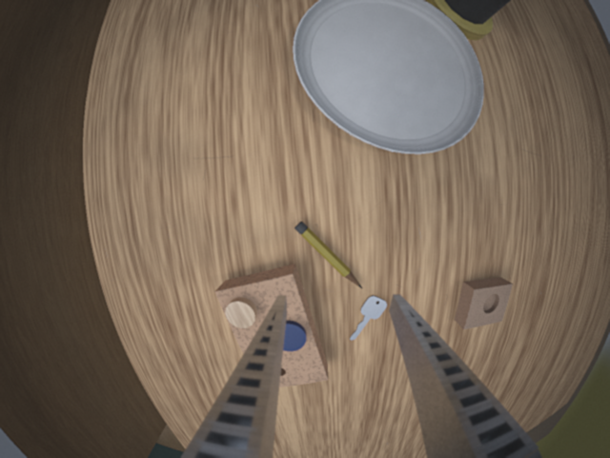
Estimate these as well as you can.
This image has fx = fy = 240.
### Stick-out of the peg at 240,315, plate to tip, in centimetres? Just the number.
0.9

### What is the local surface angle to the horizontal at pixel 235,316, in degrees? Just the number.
0

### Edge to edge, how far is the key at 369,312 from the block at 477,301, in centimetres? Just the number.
9.4

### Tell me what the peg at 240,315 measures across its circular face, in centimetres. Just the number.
2.8

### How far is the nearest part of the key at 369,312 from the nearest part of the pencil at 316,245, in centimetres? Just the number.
1.4

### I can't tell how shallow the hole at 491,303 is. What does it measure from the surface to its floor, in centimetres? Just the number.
0.7

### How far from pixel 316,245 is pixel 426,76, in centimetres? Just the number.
20.3

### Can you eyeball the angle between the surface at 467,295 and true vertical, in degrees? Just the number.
1

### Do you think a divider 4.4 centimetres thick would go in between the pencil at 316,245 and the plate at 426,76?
yes

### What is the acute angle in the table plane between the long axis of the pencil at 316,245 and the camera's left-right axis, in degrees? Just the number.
45

